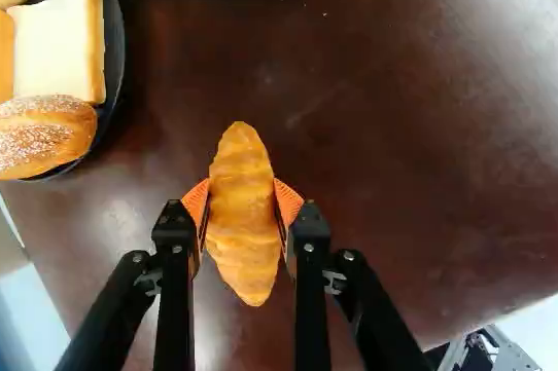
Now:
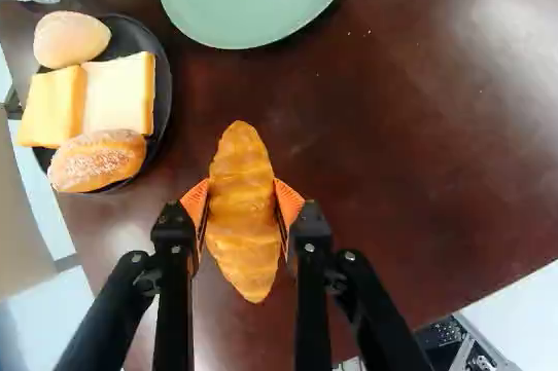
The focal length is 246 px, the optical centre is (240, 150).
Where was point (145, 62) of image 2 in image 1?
[88, 1]
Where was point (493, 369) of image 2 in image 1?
[494, 349]
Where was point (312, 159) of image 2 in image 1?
[314, 131]
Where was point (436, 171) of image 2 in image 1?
[482, 144]
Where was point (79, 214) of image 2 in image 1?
[23, 203]
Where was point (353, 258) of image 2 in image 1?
on the gripper
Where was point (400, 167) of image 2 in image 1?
[434, 139]
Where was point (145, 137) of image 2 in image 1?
[93, 105]
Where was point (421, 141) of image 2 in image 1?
[465, 103]
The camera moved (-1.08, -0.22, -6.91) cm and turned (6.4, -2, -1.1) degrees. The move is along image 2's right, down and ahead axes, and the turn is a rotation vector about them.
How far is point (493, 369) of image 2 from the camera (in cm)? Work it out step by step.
Same point in image 1: (494, 349)
Lens distortion: too large to triangulate
Depth ≈ 40.7 cm
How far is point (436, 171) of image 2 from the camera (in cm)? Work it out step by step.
Same point in image 1: (482, 144)
Lens distortion: small
With the camera's turn undone = (482, 144) rotated by (-6.4, 2, 1.1) degrees = (501, 177)
Parallax in x = 501 - 436 = 65 px
Pixels from centre = 501 - 240 = 261 px
Depth = (focal length × move right - pixels from centre × move ahead) / parallax = (246 × (-1.08) - 261 × (-6.91)) / 65 = (-265.68 - (-1803.51)) / 65 = 1537.83 / 65 = 23.7 cm
